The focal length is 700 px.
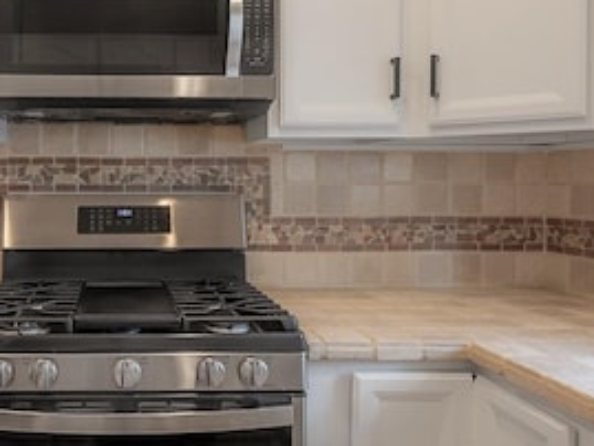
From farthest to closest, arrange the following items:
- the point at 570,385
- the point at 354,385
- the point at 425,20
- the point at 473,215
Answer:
the point at 473,215
the point at 425,20
the point at 354,385
the point at 570,385

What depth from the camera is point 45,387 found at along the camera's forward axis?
1.37 meters

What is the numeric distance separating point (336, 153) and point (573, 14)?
2.47ft

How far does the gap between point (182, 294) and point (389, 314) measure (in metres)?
0.53

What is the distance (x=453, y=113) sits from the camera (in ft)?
6.09

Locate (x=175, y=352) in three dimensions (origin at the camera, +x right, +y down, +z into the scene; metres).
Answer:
(-0.25, 0.27, 1.44)

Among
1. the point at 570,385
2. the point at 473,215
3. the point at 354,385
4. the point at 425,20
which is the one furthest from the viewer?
the point at 473,215

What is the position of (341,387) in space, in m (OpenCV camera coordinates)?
(0.08, 0.35, 1.57)

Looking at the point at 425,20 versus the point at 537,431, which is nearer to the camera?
the point at 537,431

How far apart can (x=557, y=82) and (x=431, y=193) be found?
652 mm

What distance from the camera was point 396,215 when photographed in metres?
2.28

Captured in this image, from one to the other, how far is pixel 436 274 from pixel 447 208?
207 mm

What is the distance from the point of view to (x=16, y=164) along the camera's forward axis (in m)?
1.98

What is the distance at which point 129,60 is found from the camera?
1650 mm

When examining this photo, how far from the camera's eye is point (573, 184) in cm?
227

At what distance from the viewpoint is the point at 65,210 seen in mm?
1959

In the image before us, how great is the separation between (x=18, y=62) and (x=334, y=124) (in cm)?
81

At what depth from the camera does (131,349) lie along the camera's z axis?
1.42 meters

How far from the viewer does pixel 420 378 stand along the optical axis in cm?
159

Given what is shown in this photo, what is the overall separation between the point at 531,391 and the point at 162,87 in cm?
101

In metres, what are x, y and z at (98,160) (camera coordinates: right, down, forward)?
(-0.60, -0.19, 2.03)

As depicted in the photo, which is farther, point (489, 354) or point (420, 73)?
point (420, 73)

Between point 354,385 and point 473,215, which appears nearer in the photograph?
point 354,385
